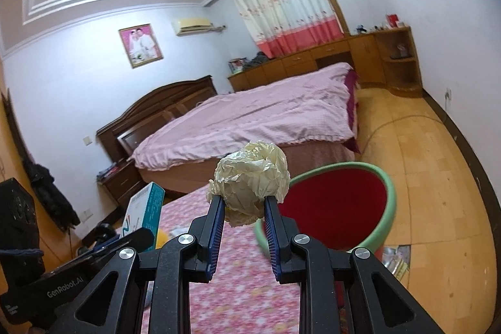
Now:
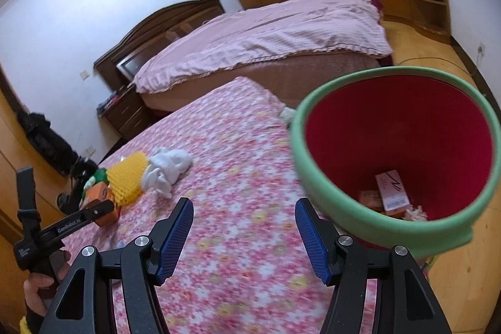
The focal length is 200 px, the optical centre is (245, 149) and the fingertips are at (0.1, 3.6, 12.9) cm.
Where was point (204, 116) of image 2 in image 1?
[203, 205]
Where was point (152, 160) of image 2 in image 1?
[172, 233]
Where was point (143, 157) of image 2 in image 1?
[160, 230]
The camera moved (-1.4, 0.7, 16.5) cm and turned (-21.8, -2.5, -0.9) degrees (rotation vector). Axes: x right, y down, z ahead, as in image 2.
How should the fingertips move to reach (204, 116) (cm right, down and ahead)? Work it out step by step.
In image 1: (203, 205)
Lens distortion: too large to triangulate
Depth ≈ 35.1 cm
Right of the camera ≈ -7.5 cm
Down from the camera ≈ -5.9 cm
Offset = (right, down, depth) − fingertips = (-7.5, -5.9, 35.1) − (0.1, 3.6, 12.9) = (-7.6, -9.5, 22.2) cm
Between the fingers? no
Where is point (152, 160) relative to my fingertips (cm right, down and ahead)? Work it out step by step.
In image 1: (172, 233)
Lens distortion: too large to triangulate
Depth ≈ 23.2 cm
Right of the camera ≈ -11.8 cm
Down from the camera ≈ 1.3 cm
Offset = (right, down, depth) − fingertips = (-11.8, 1.3, 23.2) − (0.1, 3.6, 12.9) = (-11.9, -2.3, 10.3) cm
Between the fingers? no
